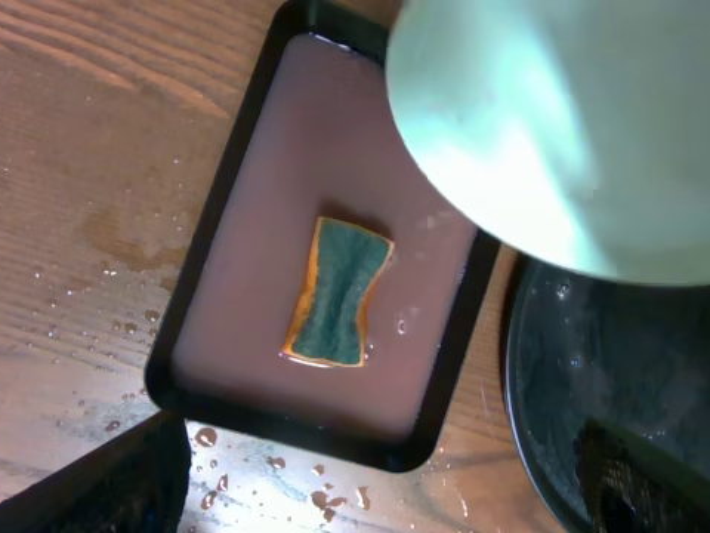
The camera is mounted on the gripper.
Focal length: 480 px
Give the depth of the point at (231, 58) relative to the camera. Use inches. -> ~13 inches
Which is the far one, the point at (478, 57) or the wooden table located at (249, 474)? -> the wooden table located at (249, 474)
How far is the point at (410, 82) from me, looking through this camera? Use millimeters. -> ~228 millimeters
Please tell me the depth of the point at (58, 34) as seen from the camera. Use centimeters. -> ~31 centimeters
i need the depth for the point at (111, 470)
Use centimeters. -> ~7 centimeters
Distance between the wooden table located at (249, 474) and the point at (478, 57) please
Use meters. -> ~0.29 meters
